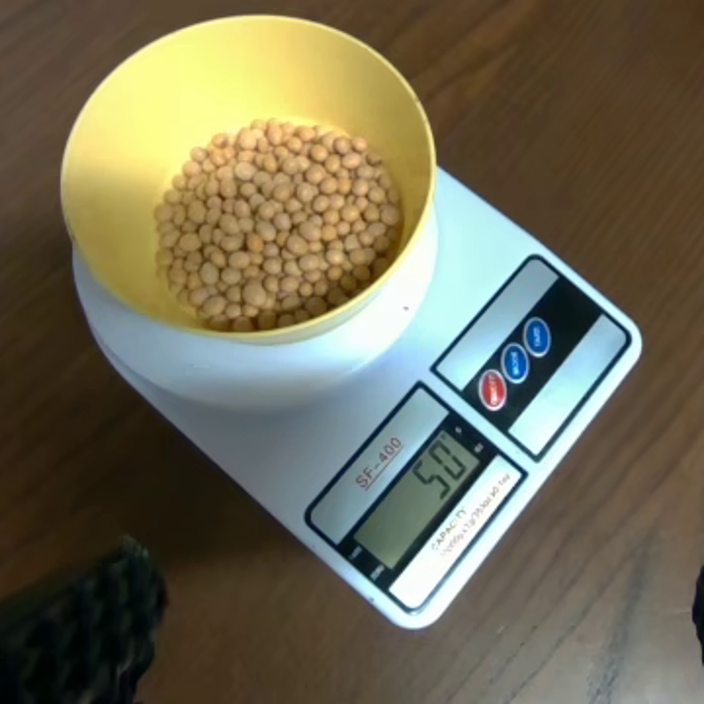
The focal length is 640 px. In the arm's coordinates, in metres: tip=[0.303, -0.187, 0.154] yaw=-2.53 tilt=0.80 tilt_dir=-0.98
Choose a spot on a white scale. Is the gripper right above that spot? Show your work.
White scale: at (499, 245)
Spot straight below the gripper: (422, 579)
Offset right in the picture ≈ 0.029 m
Offset up in the picture ≈ 0.132 m
Picture right, in the arm's axes = (cos(yaw), sin(yaw)) = (cos(-2.53), sin(-2.53)) = (-0.819, -0.574)
Picture up, in the arm's axes = (-sin(yaw), cos(yaw)) = (0.574, -0.819)
Move = offset right × picture right + offset up × picture up = 0.029 × (-0.819, -0.574) + 0.132 × (0.574, -0.819) = (0.052, -0.125) m
Target = tip + move = (0.303, -0.187) + (0.052, -0.125) = (0.355, -0.312) m
Distance to move = √(0.052² + (-0.125)²) = 0.135 m
Lined up (within 0.02 m)? 0.135 ≥ 0.02, so no
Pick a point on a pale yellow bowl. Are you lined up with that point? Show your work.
Pale yellow bowl: at (128, 128)
Spot straight below the gripper: (422, 579)
Offset right in the picture ≈ -0.107 m
Offset up in the picture ≈ 0.147 m
Picture right, in the arm's axes = (cos(yaw), sin(yaw)) = (cos(-2.53), sin(-2.53)) = (-0.819, -0.574)
Picture up, in the arm's axes = (-sin(yaw), cos(yaw)) = (0.574, -0.819)
Move = offset right × picture right + offset up × picture up = -0.107 × (-0.819, -0.574) + 0.147 × (0.574, -0.819) = (0.172, -0.059) m
Target = tip + move = (0.303, -0.187) + (0.172, -0.059) = (0.475, -0.246) m
Distance to move = √(0.172² + (-0.059)²) = 0.182 m
Lined up (within 0.02 m)? 0.182 ≥ 0.02, so no
